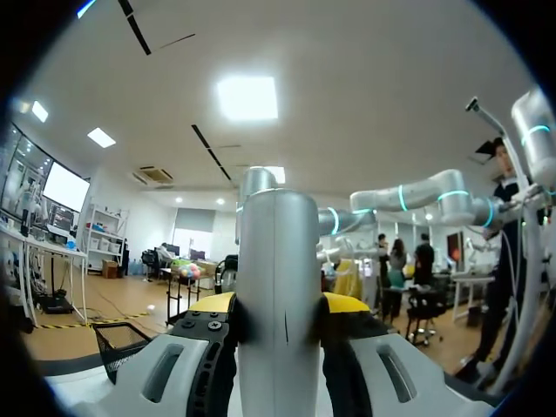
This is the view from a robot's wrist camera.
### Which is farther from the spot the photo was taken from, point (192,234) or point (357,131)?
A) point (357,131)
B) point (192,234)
B

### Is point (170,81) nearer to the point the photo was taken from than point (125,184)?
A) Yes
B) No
A

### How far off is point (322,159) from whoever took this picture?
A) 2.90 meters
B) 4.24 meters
A

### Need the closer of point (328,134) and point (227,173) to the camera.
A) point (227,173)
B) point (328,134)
B

